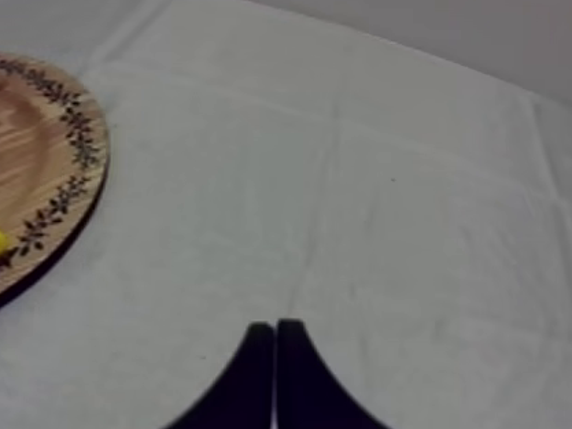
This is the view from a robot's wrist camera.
Need depth of the surface at (x=166, y=107) from the camera. Report lengths in centimeters.
=> Roughly 44 cm.
Which is more close to camera, the surface at (x=220, y=288) or the surface at (x=499, y=0)?
=> The surface at (x=220, y=288).
Checking: how far is the surface at (x=232, y=398) from my camera right now? Report lengths in centimeters.
=> Roughly 8 cm.
